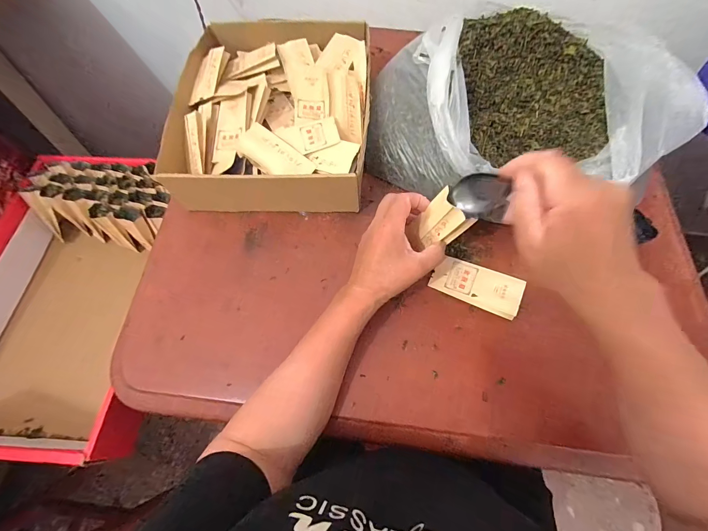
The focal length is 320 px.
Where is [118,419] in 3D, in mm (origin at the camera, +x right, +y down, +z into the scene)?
(-369, 241, 504)

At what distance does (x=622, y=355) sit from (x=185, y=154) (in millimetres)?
559

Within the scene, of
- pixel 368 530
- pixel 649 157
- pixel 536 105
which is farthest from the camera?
pixel 536 105

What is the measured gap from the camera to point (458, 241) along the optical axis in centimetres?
44.8

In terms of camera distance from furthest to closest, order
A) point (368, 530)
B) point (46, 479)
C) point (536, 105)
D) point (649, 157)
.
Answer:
point (46, 479) > point (536, 105) > point (649, 157) > point (368, 530)

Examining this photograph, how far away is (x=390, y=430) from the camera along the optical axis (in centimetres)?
37.2

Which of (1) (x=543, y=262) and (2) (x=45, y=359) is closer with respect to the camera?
(1) (x=543, y=262)

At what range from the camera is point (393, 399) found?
15.07 inches

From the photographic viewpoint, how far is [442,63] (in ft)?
1.290

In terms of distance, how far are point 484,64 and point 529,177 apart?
0.925 ft

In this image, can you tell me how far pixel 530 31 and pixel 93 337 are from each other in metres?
0.949

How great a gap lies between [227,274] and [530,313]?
391 mm

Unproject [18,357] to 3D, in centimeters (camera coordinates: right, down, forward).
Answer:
(-61.2, 16.8, 58.7)

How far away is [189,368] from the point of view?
407 mm

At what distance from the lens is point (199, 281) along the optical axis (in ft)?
1.419

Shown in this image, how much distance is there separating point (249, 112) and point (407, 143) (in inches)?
9.25

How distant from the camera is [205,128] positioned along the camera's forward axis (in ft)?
1.515

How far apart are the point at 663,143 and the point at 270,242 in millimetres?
488

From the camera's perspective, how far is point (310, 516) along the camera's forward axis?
0.235 m

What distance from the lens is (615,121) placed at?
0.367 metres

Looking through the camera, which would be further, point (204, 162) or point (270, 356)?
point (204, 162)

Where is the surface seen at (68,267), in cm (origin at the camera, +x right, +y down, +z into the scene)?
(-58.0, 0.4, 65.4)

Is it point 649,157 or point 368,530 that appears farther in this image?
point 649,157
